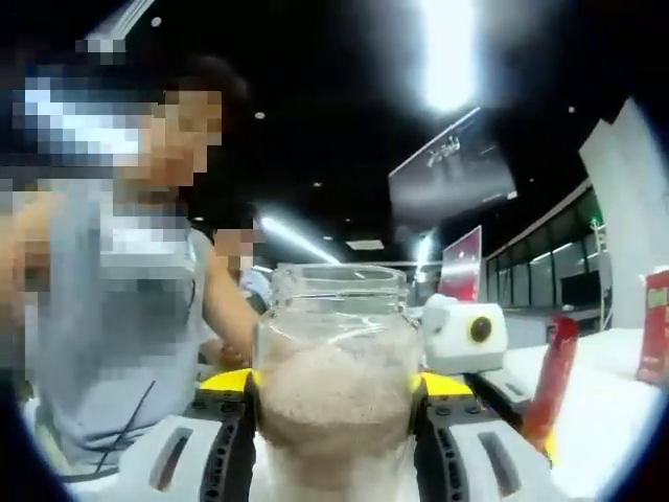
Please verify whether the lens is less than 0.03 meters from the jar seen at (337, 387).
No.
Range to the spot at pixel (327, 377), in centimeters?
About 7.6 centimeters.
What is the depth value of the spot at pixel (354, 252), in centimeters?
It's roughly 526.9 centimeters from the lens.
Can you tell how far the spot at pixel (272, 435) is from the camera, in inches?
Roughly 3.1 inches.
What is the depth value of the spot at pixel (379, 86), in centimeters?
The spot at pixel (379, 86) sits about 135.2 centimeters away.
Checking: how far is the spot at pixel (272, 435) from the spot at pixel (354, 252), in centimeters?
The distance is about 523.8 centimeters.
